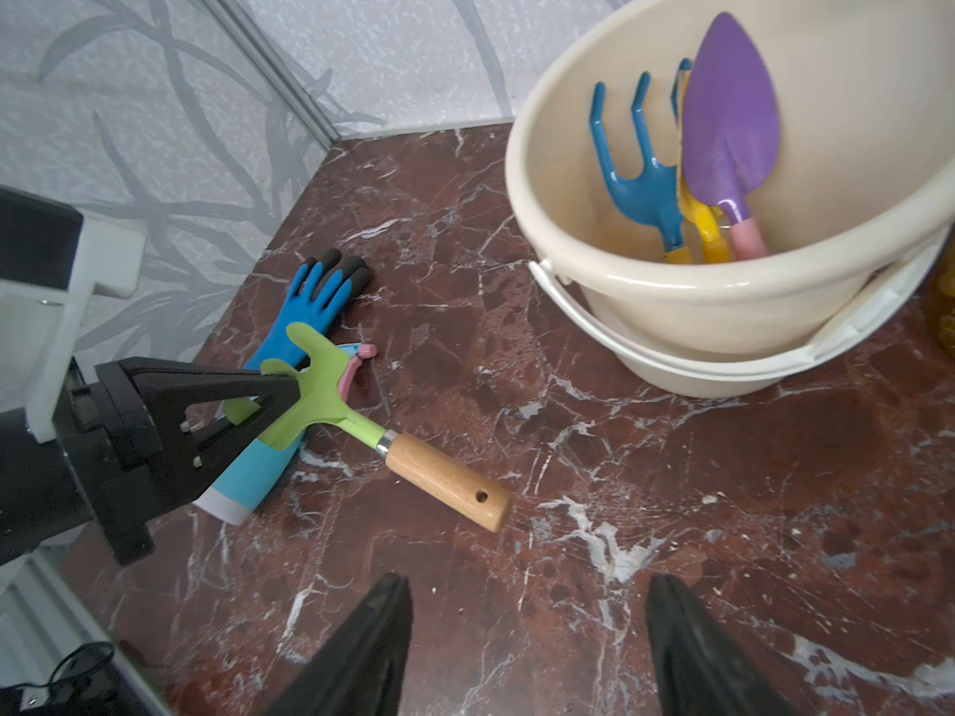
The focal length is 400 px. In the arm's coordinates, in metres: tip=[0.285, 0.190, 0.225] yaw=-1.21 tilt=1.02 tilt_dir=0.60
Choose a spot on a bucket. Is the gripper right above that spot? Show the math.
Bucket: at (710, 299)
Going straight down, the gripper lands at: (645, 600)
Error right in the picture: about 0.059 m
Error up in the picture: about 0.093 m
Picture right, in the arm's axes = (cos(yaw), sin(yaw)) = (cos(-1.21), sin(-1.21)) = (0.353, -0.936)
Picture up, in the arm's axes = (-sin(yaw), cos(yaw)) = (0.936, 0.353)
Move = error right * picture right + error up * picture up = 0.059 * (0.353, -0.936) + 0.093 * (0.936, 0.353) = (0.108, -0.022) m
Goal = tip + move = (0.285, 0.190) + (0.108, -0.022) = (0.393, 0.168) m
Distance to move = sqrt(0.108^2 + (-0.022)^2) = 0.110 m
Lined up (within 0.02 m)? 0.110 >= 0.02, so no
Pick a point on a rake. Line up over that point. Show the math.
Rake: at (362, 428)
Going straight down, the gripper lands at: (645, 600)
Error right in the picture: about -0.148 m
Error up in the picture: about 0.087 m
Picture right, in the arm's axes = (cos(yaw), sin(yaw)) = (cos(-1.21), sin(-1.21)) = (0.353, -0.936)
Picture up, in the arm's axes = (-sin(yaw), cos(yaw)) = (0.936, 0.353)
Move = error right * picture right + error up * picture up = -0.148 * (0.353, -0.936) + 0.087 * (0.936, 0.353) = (0.029, 0.169) m
Goal = tip + move = (0.285, 0.190) + (0.029, 0.169) = (0.314, 0.359) m
Distance to move = sqrt(0.029^2 + 0.169^2) = 0.171 m
Lined up to begin with (within 0.02 m)? 0.171 >= 0.02, so no
